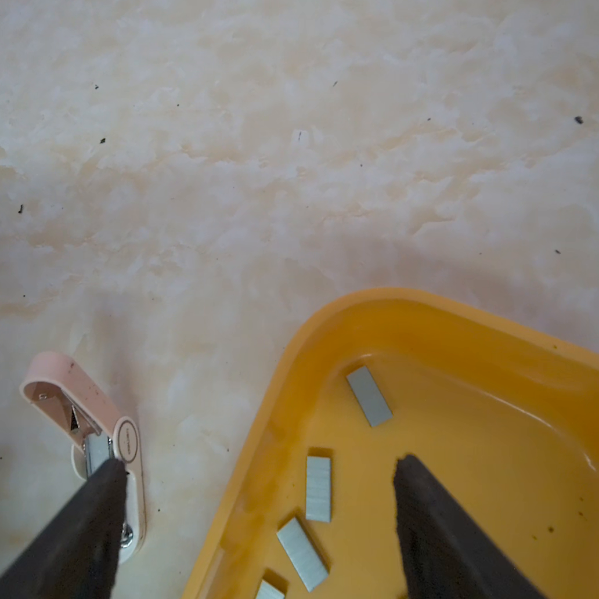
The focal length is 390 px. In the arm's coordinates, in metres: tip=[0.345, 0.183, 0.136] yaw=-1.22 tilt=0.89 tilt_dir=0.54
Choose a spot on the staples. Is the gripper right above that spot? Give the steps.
Staples: at (318, 489)
Spot straight below the gripper: (304, 452)
Error right in the picture ~ 0.006 m
Error up in the picture ~ -0.015 m
Picture right, in the arm's axes = (cos(yaw), sin(yaw)) = (cos(-1.22), sin(-1.22)) = (0.344, -0.939)
Picture up, in the arm's axes = (-sin(yaw), cos(yaw)) = (0.939, 0.344)
Move = error right * picture right + error up * picture up = 0.006 * (0.344, -0.939) + (-0.015) * (0.939, 0.344) = (-0.012, -0.011) m
Target = tip + move = (0.345, 0.183) + (-0.012, -0.011) = (0.333, 0.172) m
Distance to move = sqrt((-0.012)**2 + (-0.011)**2) = 0.016 m
Lined up (within 0.02 m)? 0.016 < 0.02, so yes
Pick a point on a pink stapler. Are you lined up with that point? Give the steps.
Pink stapler: at (89, 449)
Spot straight below the gripper: (304, 452)
Error right in the picture ~ -0.113 m
Error up in the picture ~ 0.002 m
Picture right, in the arm's axes = (cos(yaw), sin(yaw)) = (cos(-1.22), sin(-1.22)) = (0.344, -0.939)
Picture up, in the arm's axes = (-sin(yaw), cos(yaw)) = (0.939, 0.344)
Move = error right * picture right + error up * picture up = -0.113 * (0.344, -0.939) + 0.002 * (0.939, 0.344) = (-0.037, 0.107) m
Target = tip + move = (0.345, 0.183) + (-0.037, 0.107) = (0.308, 0.290) m
Distance to move = sqrt((-0.037)**2 + 0.107**2) = 0.113 m
Lined up (within 0.02 m)? 0.113 >= 0.02, so no
